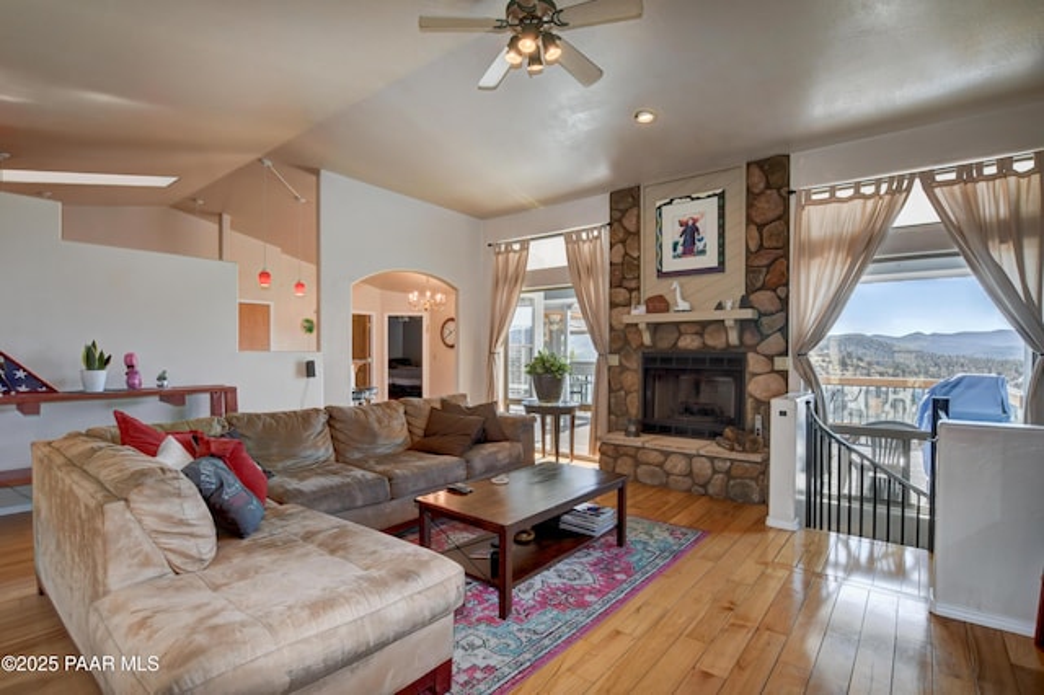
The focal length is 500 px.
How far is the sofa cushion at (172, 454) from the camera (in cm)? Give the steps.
Edges: (160, 442), (185, 467)
Actual span ≈ 16.8 cm
Span in pixels = √((185 - 160)² + (467 - 442)²) = 35 px
Distance from the camera = focal length · actual span / span in pixels = 500 · 16.8 / 35 = 240.0 cm
